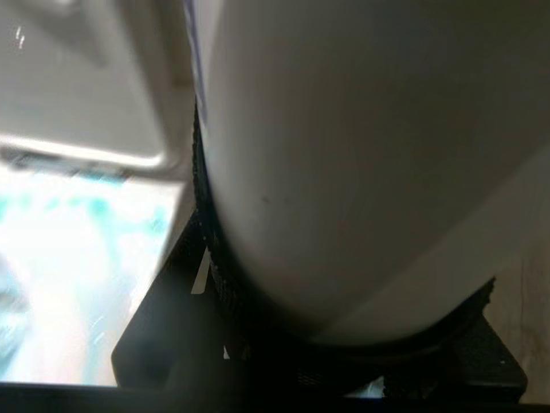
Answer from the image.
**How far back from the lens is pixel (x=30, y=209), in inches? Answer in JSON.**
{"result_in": 11.8}

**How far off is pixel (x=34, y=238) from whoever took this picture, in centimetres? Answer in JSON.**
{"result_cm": 29.5}

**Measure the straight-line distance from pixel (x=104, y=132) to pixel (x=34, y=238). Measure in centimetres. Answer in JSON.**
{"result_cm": 11.7}

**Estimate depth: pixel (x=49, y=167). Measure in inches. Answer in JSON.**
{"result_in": 11.7}

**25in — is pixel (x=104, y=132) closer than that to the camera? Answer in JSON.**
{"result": true}

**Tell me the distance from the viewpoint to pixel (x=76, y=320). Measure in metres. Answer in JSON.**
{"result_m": 0.284}

